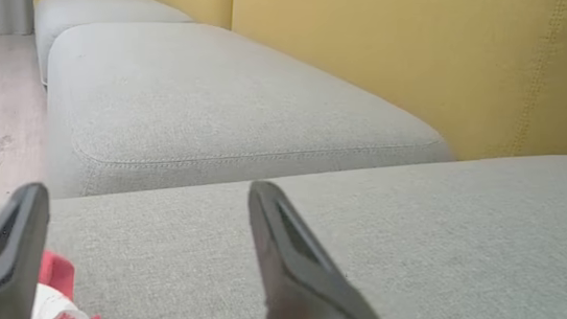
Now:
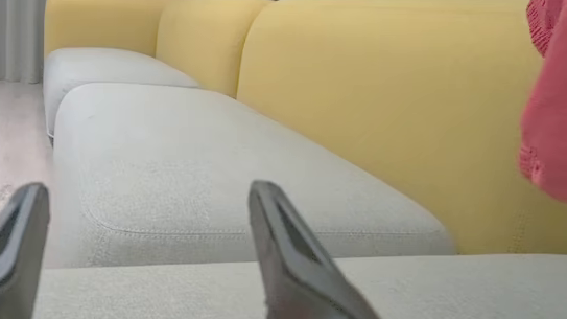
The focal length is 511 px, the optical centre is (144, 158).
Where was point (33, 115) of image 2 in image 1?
[28, 66]
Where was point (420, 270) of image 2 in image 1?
[413, 174]
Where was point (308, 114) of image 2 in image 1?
[303, 38]
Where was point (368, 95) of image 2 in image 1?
[363, 11]
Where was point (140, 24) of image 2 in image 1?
out of view
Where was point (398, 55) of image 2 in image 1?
out of view
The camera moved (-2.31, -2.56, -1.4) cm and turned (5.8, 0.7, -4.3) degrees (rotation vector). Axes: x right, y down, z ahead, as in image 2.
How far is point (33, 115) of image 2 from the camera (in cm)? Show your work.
In image 1: (28, 66)
Lens distortion: small
Corrected for the turn = (28, 66) rotated by (-5.8, -0.7, 4.3) degrees = (28, 110)
Disparity in x = 28 - 33 = -5 px, too small to triangulate
Depth ≈ 262.3 cm
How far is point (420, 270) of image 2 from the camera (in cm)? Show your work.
In image 1: (413, 174)
Lens distortion: small
Corrected for the turn = (413, 174) rotated by (-5.8, -0.7, 4.3) degrees = (404, 246)
Disparity in y = 246 - 270 = -24 px
Pixels from centre = 246 - 158 = 88 px
Depth = (focal length × move down - pixels from centre × move ahead) / disparity = (511 × (-2.56) - 88 × (-1.4)) / (-24) = (-1308.16 - (-123.2)) / (-24) = -1184.96 / (-24) = 49.4 cm
